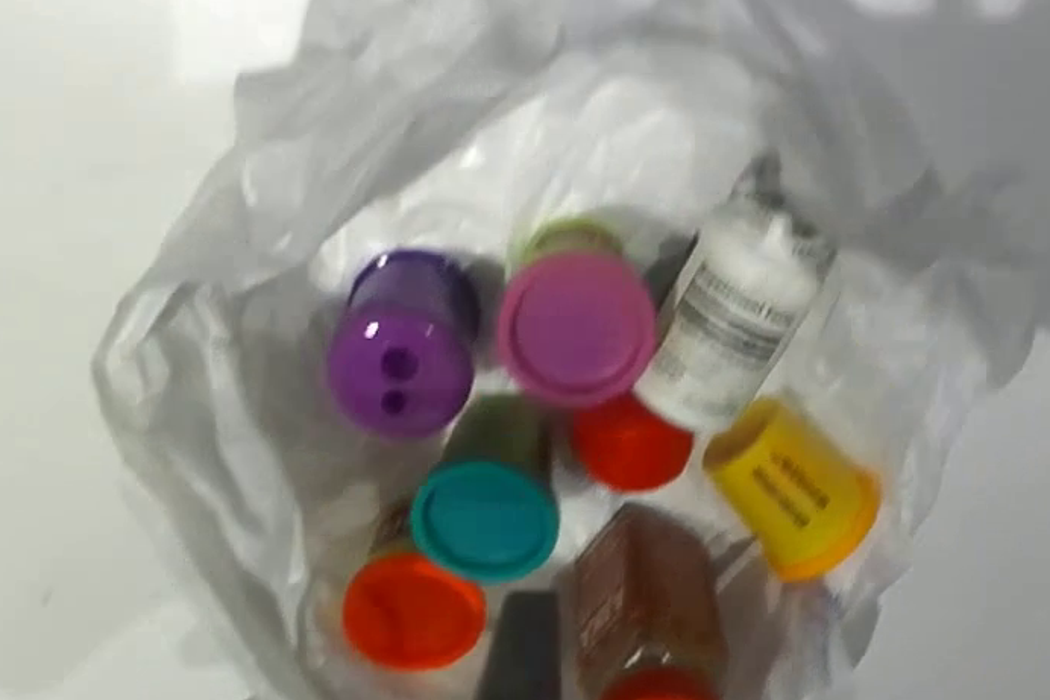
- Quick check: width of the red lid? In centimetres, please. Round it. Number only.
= 4
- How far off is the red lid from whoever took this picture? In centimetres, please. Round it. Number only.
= 39
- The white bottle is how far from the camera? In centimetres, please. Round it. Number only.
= 36
